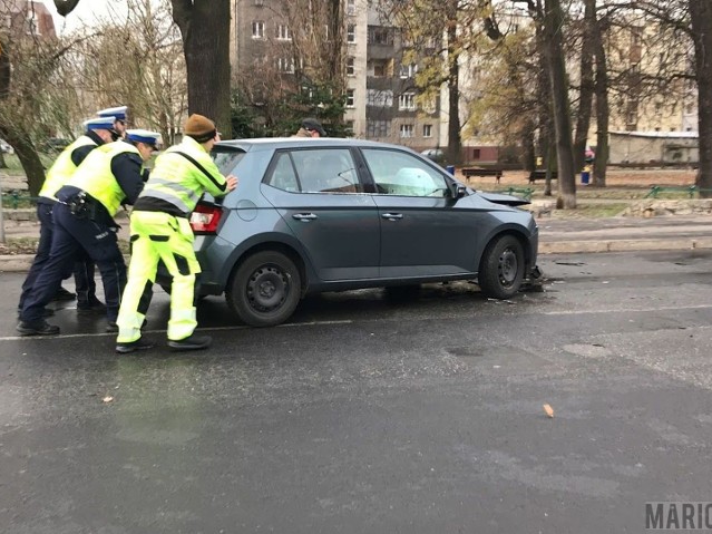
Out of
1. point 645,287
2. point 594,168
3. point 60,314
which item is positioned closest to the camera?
point 60,314

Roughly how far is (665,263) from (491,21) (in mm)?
12784

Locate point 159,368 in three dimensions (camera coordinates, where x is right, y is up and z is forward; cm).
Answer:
(-146, -76, 501)

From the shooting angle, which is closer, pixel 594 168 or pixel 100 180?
pixel 100 180

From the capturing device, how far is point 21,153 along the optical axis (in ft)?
57.3

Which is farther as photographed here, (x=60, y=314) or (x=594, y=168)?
(x=594, y=168)

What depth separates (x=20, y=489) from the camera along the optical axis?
3.17m

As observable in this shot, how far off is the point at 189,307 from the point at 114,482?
2.21 meters

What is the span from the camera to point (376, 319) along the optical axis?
6.76 metres

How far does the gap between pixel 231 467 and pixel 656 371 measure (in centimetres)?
334

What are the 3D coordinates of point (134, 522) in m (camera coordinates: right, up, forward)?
(-0.97, -1.12, 2.94)

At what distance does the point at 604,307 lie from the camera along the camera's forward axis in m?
7.43

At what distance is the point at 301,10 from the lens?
20593mm

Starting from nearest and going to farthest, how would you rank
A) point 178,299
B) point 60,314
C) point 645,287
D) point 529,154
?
point 178,299, point 60,314, point 645,287, point 529,154

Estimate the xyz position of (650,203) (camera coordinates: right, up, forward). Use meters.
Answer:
(7.40, 1.60, 17.69)

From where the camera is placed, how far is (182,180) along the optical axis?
524 centimetres

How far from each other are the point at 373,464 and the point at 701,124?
19740mm

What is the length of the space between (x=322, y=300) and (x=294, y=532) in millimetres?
4824

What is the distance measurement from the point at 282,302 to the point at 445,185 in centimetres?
217

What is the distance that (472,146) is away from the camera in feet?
228

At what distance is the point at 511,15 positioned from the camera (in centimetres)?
2211

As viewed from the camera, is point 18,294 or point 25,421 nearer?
point 25,421

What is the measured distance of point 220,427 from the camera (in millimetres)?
3970
